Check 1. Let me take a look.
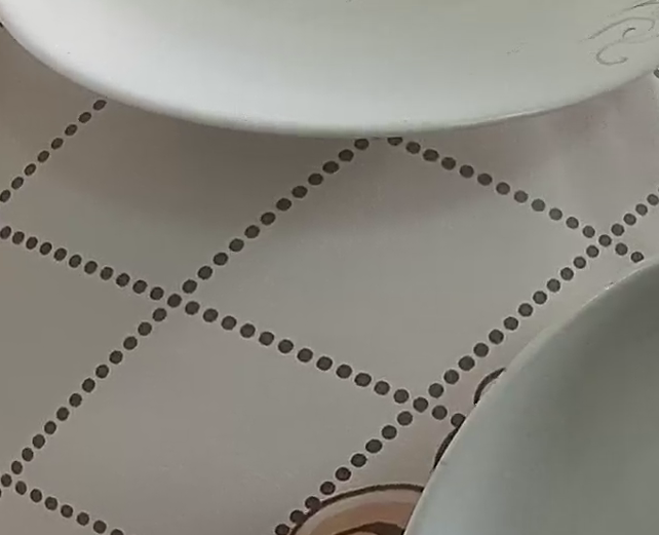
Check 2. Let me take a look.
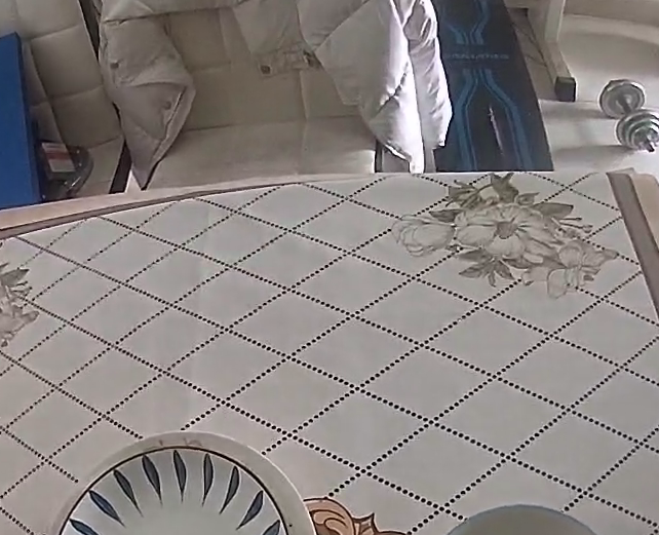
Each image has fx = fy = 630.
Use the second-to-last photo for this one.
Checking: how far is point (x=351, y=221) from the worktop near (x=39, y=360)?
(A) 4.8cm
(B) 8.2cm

B

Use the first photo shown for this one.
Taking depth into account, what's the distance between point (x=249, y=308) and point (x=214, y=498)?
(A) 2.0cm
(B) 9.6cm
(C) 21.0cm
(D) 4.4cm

D

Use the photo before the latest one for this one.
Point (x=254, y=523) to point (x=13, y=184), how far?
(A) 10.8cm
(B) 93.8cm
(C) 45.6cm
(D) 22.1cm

A

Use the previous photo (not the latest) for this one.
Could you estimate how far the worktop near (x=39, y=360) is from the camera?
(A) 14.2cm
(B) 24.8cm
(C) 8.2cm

A

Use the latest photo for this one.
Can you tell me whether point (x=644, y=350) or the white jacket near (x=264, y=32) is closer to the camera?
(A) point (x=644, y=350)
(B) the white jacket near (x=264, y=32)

A

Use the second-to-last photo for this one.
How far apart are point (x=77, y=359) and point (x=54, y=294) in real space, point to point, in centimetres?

1.8cm.

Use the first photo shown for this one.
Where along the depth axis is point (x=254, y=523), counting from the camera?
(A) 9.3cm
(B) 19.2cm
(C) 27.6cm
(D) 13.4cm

D

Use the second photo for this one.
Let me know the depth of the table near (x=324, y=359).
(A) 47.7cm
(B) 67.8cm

A

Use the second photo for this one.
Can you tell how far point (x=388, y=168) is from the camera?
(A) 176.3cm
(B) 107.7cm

B

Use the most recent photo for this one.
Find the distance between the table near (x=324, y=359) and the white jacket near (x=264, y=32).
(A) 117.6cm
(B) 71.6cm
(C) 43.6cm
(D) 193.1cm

B

